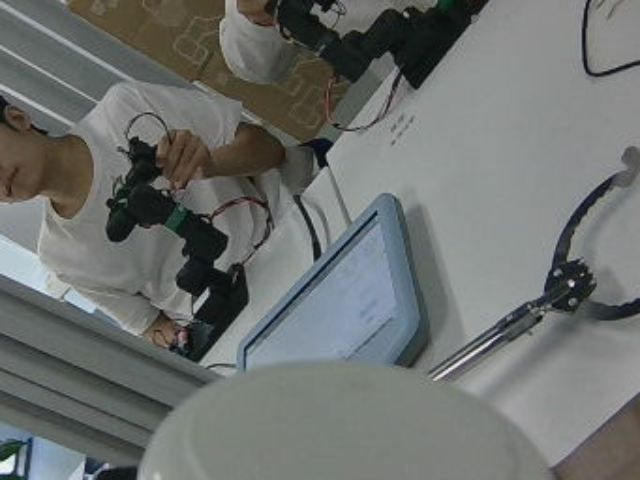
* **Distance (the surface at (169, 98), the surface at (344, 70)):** 22.0 inches
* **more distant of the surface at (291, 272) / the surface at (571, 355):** the surface at (291, 272)
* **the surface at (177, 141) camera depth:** 51.4 inches
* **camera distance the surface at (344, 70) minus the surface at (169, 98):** -18.3 inches
